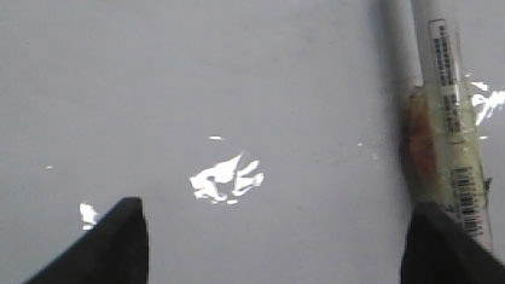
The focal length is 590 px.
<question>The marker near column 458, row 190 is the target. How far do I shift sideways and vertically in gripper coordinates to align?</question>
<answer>6.5 centimeters right, 4.2 centimeters down</answer>
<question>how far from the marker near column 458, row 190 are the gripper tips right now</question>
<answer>11.5 centimeters</answer>
